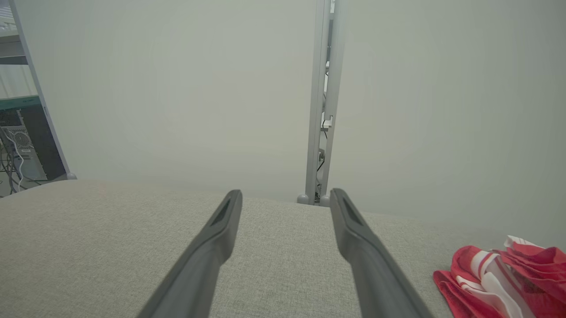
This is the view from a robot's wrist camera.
1. Is the garment @ x=499, y=280 more distant from the camera than 10cm?
yep
2. Estimate how far from the lens the point at x=37, y=154 is. [centimetres]
roughly 115.0cm
3. What distance separates the point at x=91, y=109 from the camera? [centimetres]
roughly 73.7cm
4. Depth reading at the point at x=395, y=292? [centimetres]
roughly 5.8cm
5. what is distance of the point at x=208, y=135 to the camera
[centimetres]
roughly 70.5cm
